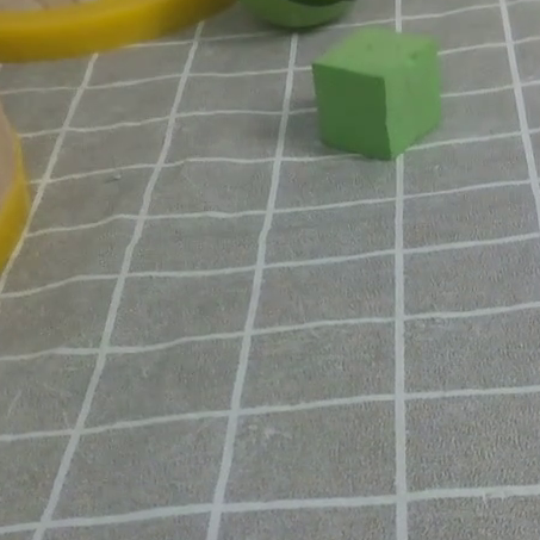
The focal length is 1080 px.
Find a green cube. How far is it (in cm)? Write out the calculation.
Location: (376, 73)
Edges: (315, 95), (438, 91)
Size in pixels = sqrt((438 - 315)^2 + (95 - 91)^2) = 123 px
Physical size: about 4.9 cm
Depth = focal length * physical size / size in pixels = 1080 * 4.9 / 123 = 43.0 cm
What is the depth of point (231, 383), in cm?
33.5
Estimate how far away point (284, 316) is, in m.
0.356
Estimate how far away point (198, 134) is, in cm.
46.3
